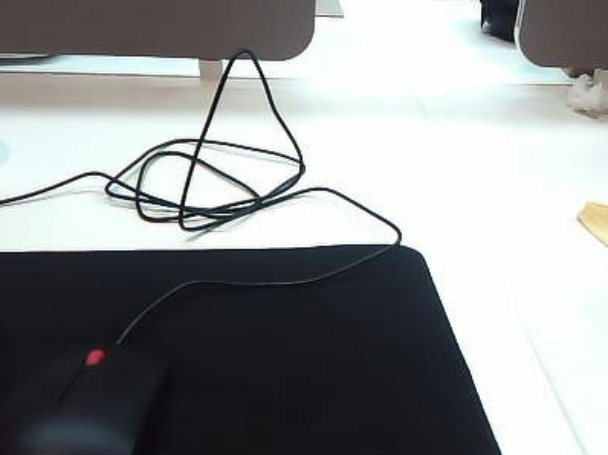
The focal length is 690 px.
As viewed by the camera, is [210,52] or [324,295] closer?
[324,295]

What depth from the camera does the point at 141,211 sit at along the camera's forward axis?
463 mm

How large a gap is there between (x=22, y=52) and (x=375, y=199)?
39.9 cm

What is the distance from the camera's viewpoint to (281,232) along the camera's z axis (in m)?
0.445

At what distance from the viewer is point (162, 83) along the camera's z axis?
2.275ft

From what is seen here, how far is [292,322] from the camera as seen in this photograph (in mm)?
354

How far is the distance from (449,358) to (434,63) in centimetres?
51.2

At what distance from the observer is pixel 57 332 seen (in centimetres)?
34.6

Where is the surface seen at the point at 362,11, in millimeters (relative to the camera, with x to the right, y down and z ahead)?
(81, -296, 977)

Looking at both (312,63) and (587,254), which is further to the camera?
(312,63)

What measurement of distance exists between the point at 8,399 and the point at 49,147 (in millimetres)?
318

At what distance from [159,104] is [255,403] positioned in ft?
1.321

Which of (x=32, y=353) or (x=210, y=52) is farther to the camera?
(x=210, y=52)

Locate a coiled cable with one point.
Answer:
(208, 179)

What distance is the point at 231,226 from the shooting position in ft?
1.474

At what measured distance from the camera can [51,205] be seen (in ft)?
1.540

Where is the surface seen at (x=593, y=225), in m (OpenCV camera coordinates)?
(0.192, -0.002, 0.457)

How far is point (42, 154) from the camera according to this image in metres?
0.539
